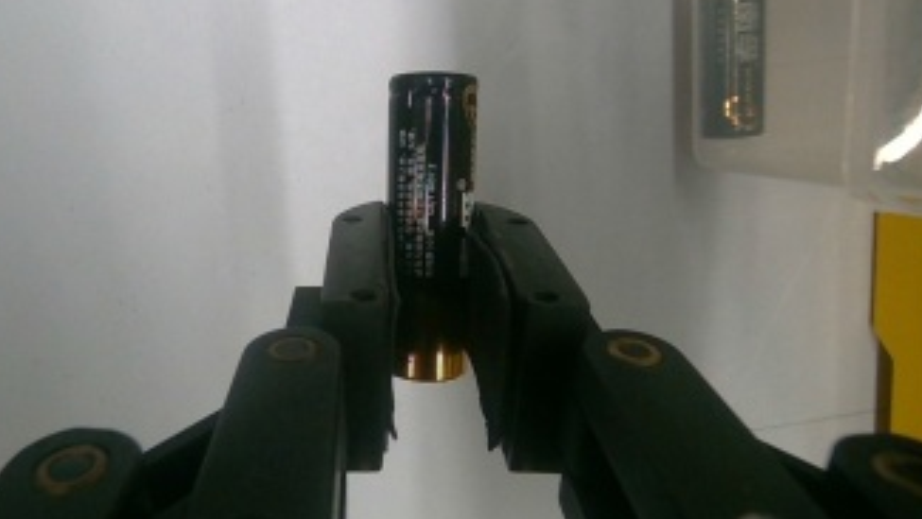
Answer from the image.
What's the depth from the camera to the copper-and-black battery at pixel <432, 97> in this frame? About 0.09 meters
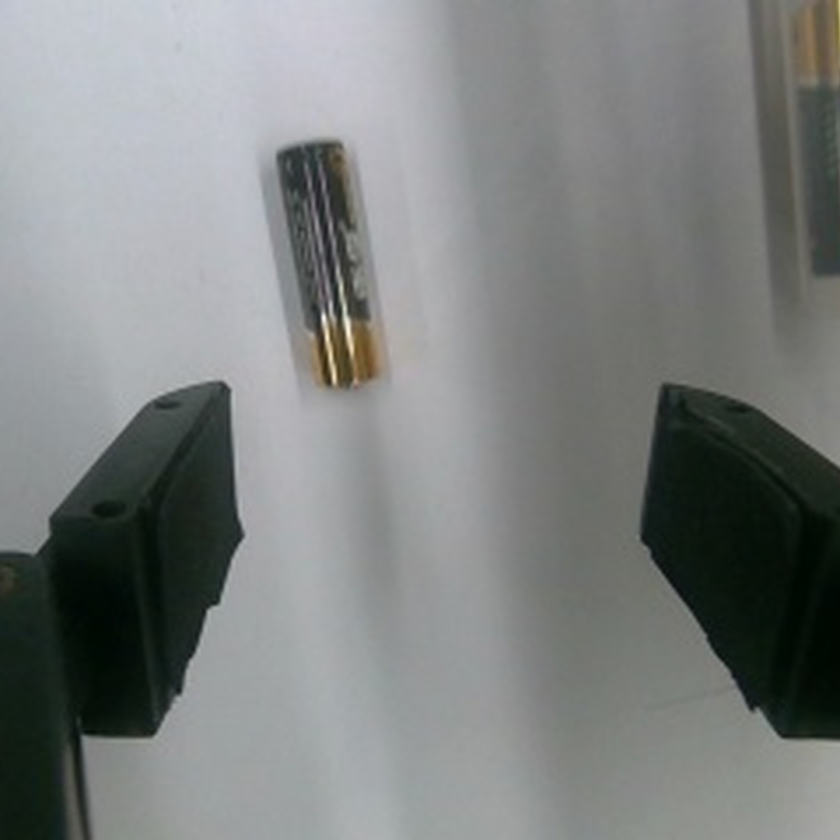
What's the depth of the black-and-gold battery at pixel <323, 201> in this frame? About 0.15 meters
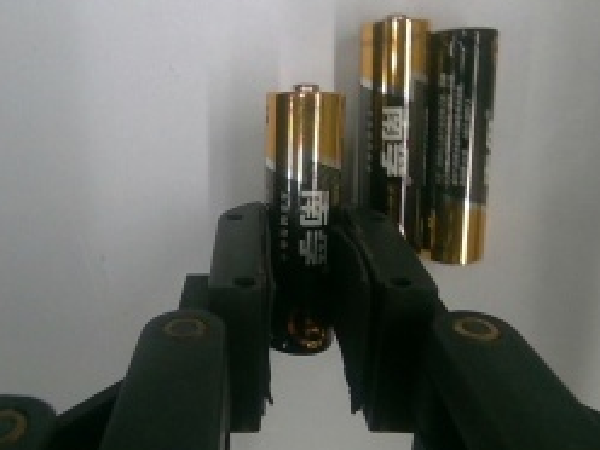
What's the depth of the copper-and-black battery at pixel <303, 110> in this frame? About 0.08 meters
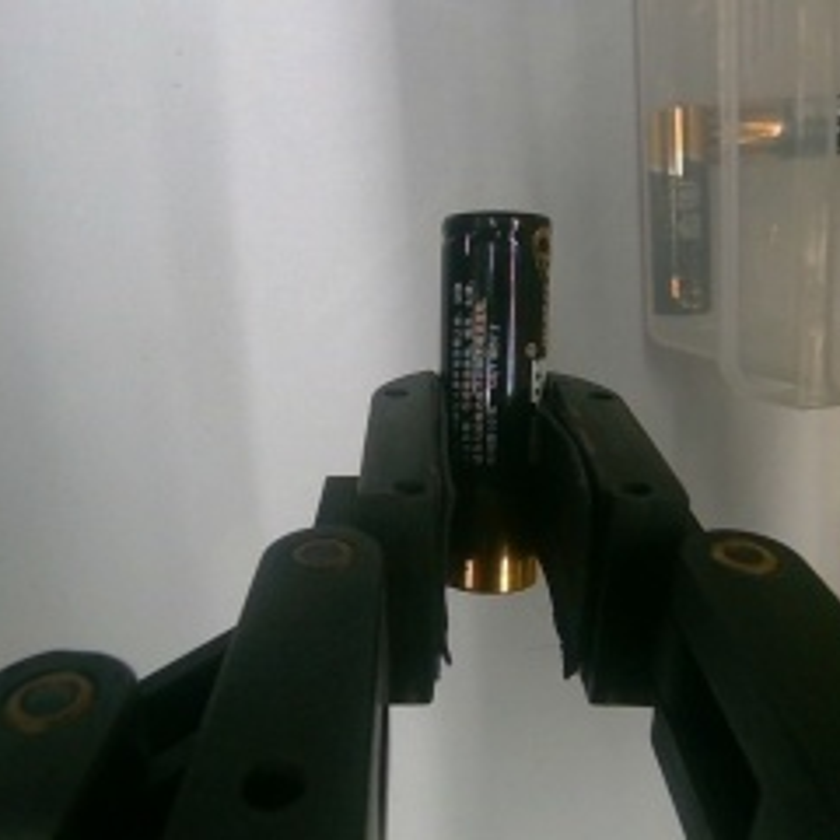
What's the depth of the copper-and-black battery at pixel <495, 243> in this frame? About 0.10 meters
